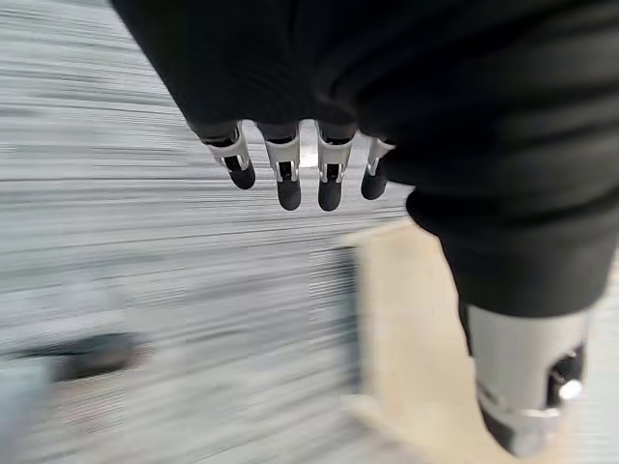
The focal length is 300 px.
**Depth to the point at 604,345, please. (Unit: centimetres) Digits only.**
32.7

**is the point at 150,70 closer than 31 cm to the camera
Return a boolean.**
false

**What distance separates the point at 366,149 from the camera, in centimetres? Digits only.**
69.0

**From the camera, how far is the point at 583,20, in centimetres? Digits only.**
4.2

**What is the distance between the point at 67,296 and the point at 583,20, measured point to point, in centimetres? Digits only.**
54.6

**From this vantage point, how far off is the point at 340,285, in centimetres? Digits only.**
64.9

